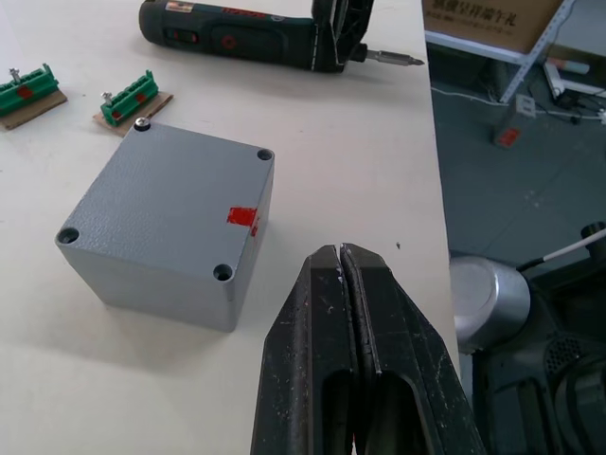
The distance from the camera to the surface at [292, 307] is 7 cm.
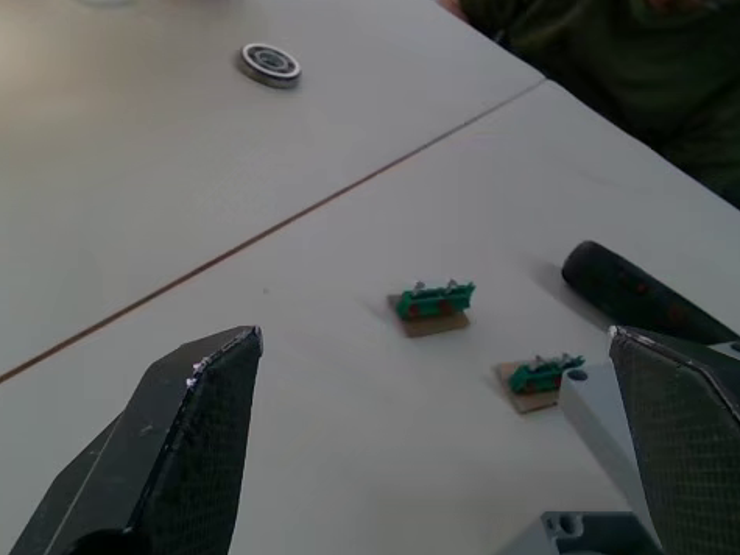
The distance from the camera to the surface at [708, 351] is 8 cm.
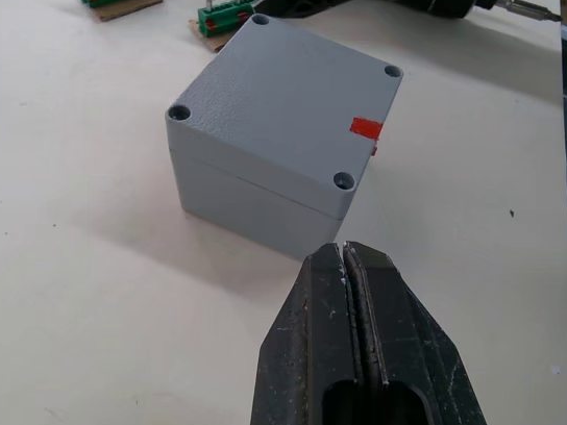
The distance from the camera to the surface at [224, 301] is 17 cm.
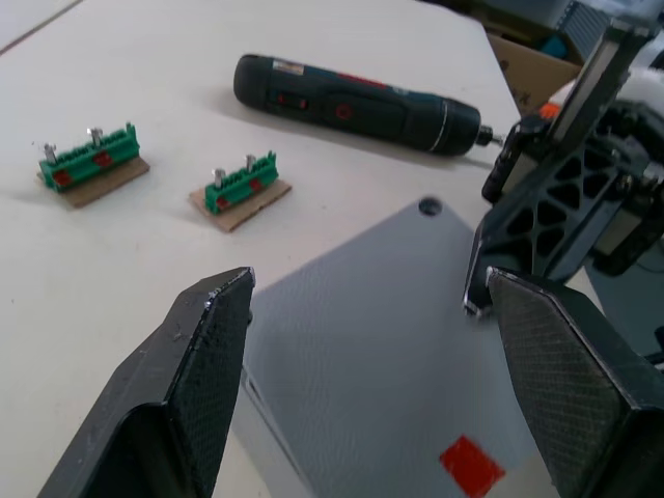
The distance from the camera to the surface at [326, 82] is 26 cm.
